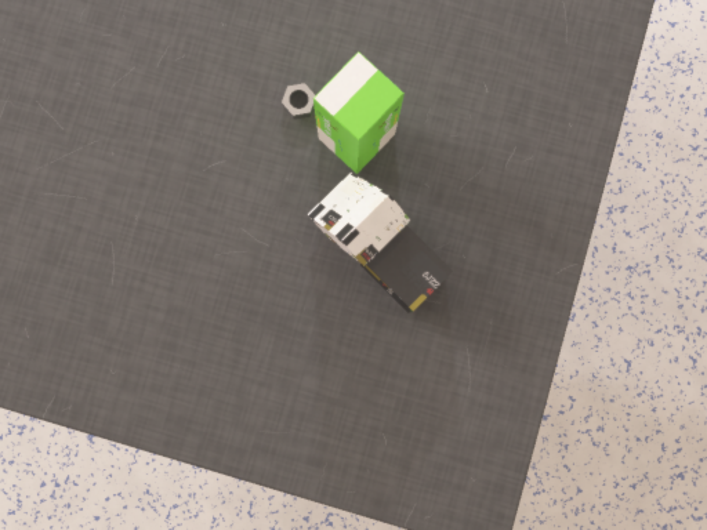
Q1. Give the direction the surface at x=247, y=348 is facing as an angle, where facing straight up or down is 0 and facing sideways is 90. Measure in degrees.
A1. About 0 deg.

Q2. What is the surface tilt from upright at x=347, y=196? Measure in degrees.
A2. About 34 deg.

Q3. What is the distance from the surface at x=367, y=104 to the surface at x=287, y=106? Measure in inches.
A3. About 5 inches.

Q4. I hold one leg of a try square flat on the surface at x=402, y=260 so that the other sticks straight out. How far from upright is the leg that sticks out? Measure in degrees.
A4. About 0 deg.

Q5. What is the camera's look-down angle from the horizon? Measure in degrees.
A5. About 85 deg.

